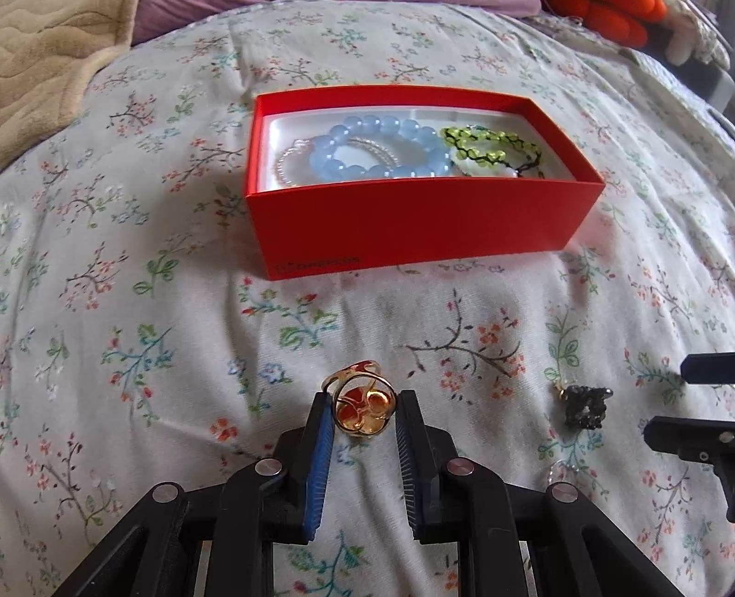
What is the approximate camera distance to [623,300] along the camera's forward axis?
0.17 meters

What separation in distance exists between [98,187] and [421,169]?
24.6cm

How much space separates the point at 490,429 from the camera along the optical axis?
0.13 meters

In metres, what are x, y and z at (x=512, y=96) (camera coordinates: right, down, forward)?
(0.098, -0.138, 0.186)

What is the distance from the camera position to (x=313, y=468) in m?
0.08

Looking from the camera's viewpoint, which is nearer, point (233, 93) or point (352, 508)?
point (352, 508)

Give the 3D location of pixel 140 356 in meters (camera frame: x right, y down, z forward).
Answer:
(-0.110, 0.028, 0.136)

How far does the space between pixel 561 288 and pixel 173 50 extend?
17.78 inches

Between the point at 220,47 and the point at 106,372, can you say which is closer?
the point at 106,372

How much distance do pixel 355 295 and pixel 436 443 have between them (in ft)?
0.28

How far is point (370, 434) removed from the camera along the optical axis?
0.12 meters

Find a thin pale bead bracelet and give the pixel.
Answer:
(294, 157)

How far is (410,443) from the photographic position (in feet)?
0.30

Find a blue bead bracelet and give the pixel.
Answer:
(381, 145)

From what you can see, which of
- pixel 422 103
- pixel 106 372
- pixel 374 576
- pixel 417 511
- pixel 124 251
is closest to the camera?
pixel 417 511

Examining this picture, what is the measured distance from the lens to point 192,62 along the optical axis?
10.04 inches

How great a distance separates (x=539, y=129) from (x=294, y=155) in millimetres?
160

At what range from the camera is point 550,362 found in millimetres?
150

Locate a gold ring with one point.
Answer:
[361, 406]

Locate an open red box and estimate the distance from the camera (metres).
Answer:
(414, 219), 0.148 metres

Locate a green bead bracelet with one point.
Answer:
[493, 145]

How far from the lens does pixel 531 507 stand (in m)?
0.07
